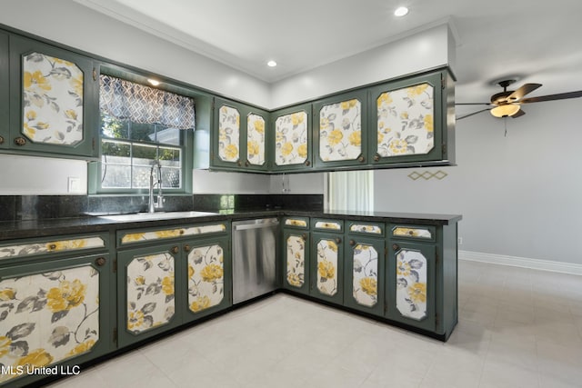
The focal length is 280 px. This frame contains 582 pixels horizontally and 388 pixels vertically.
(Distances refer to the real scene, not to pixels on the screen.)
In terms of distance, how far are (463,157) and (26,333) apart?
5666 mm

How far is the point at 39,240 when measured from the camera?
1599 millimetres

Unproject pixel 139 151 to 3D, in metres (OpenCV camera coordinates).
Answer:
(-1.46, -0.41, 2.74)

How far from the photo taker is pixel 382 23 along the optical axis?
2.37 meters

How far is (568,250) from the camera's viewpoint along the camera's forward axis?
13.5 ft

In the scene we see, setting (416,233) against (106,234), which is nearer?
(106,234)

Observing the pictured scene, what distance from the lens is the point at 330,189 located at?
372 centimetres

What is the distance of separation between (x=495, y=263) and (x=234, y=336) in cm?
445

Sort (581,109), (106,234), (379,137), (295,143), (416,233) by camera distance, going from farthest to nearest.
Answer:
(581,109) > (295,143) > (379,137) > (416,233) > (106,234)

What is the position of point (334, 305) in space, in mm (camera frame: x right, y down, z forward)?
(423, 1095, 2785)

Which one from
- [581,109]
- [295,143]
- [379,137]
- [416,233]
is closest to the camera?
[416,233]

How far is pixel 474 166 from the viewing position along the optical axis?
15.6 feet

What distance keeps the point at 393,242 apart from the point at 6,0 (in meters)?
3.08

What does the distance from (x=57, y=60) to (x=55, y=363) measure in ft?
6.31

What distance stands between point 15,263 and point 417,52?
3161 millimetres

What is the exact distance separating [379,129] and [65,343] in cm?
281

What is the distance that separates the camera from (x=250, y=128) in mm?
3307

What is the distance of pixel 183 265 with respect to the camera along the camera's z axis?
7.57ft

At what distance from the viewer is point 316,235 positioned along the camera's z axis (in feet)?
9.48

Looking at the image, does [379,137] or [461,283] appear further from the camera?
[461,283]

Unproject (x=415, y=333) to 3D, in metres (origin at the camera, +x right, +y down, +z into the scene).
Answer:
(1.00, 1.13, 2.30)

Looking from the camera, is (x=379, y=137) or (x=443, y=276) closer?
(x=443, y=276)

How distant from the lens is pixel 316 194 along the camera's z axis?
3.54 m
